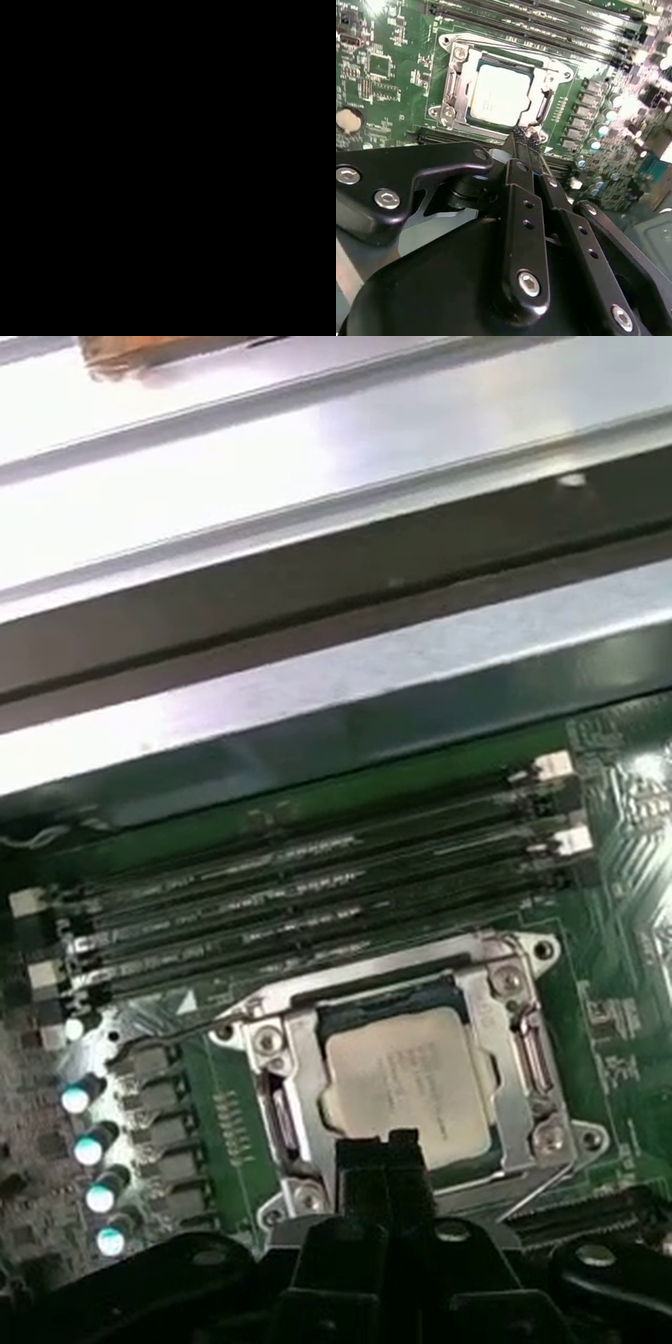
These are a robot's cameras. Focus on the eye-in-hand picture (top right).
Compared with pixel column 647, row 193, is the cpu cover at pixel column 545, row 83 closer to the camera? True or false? true
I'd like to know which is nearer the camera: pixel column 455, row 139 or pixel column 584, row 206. The closer one is pixel column 584, row 206.
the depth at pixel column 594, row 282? It's roughly 72 millimeters from the lens.
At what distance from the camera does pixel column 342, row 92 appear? Maybe 214 millimeters.
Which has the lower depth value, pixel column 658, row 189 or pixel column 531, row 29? Pixel column 531, row 29, it seems.
